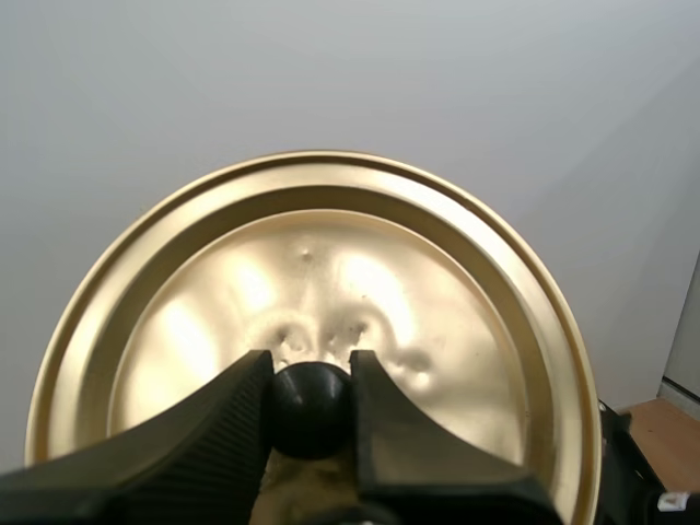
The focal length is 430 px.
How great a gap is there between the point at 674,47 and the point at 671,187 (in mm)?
182

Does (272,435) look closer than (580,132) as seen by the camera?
Yes

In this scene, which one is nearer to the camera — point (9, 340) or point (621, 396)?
point (9, 340)

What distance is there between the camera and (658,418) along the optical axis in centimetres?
70.6

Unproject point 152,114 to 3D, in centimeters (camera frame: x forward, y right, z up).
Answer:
(35.3, -17.1, 12.3)

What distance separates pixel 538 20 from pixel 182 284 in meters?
0.463

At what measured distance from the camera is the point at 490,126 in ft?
1.525

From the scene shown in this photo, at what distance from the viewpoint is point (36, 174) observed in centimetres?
34.2

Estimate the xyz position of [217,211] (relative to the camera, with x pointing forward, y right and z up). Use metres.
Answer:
(0.150, -0.050, 0.018)

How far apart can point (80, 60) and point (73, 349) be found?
0.290 metres

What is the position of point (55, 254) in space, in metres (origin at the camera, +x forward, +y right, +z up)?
(0.367, -0.264, 0.006)

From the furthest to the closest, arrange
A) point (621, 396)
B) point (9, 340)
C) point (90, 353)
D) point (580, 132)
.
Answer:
point (621, 396) → point (580, 132) → point (9, 340) → point (90, 353)

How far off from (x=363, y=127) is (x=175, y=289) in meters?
0.310

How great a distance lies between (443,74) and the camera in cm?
42.6

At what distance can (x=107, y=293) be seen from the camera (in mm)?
140

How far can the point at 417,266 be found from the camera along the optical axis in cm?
15.5

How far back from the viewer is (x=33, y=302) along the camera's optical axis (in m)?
0.375

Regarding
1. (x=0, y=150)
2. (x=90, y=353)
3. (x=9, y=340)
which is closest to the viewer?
(x=90, y=353)

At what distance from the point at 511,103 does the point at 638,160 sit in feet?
0.723

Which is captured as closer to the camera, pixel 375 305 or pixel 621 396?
pixel 375 305

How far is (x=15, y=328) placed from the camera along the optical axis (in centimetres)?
37.9

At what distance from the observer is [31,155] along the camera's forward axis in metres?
0.336

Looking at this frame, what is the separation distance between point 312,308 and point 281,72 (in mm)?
294
